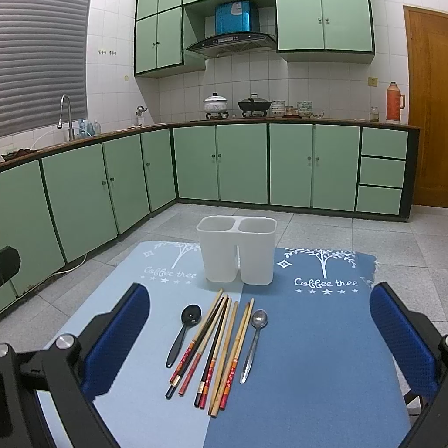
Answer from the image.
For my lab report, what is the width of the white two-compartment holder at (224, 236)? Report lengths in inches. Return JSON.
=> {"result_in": 5.6}
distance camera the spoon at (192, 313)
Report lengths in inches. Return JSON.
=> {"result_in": 17.3}
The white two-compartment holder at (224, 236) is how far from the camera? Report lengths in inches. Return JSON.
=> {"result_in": 19.6}
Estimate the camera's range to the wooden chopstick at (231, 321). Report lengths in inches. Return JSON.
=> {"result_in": 17.0}
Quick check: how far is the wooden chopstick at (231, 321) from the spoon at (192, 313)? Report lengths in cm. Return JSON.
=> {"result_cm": 7.1}
